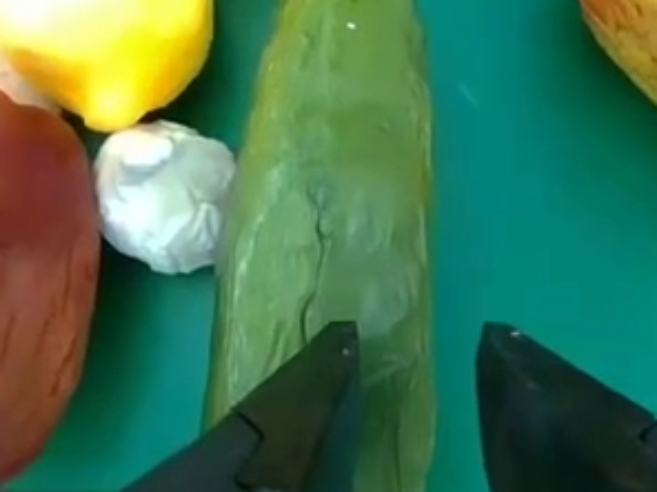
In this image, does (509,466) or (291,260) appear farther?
(291,260)

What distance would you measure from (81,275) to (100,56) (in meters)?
0.043

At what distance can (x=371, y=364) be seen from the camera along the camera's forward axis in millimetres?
118

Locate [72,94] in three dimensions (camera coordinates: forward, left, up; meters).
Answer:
(0.143, 0.051, 0.031)

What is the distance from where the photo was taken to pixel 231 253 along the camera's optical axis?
0.406ft

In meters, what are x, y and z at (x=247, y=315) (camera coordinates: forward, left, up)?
(0.119, 0.013, -0.011)

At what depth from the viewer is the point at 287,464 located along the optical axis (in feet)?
0.212

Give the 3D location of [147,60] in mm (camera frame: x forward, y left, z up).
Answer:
(144, 36, 37)

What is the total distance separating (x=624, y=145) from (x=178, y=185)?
104 mm

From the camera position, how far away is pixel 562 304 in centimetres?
16.2

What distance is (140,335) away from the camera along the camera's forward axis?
16.4 centimetres

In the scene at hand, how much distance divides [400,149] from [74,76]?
0.216 ft

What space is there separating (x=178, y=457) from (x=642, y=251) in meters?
0.131

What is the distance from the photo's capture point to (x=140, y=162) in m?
0.144

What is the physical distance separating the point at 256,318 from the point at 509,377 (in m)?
0.047

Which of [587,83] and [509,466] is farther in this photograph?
[587,83]

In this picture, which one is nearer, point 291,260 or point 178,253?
point 291,260

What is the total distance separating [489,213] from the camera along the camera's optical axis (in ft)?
0.547

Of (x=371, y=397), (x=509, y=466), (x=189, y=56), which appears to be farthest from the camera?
(x=189, y=56)

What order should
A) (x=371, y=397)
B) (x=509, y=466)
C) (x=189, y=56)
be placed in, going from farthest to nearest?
(x=189, y=56), (x=371, y=397), (x=509, y=466)

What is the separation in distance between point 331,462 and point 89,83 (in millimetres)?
97

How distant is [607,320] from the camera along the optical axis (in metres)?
0.161

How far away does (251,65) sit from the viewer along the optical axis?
173mm
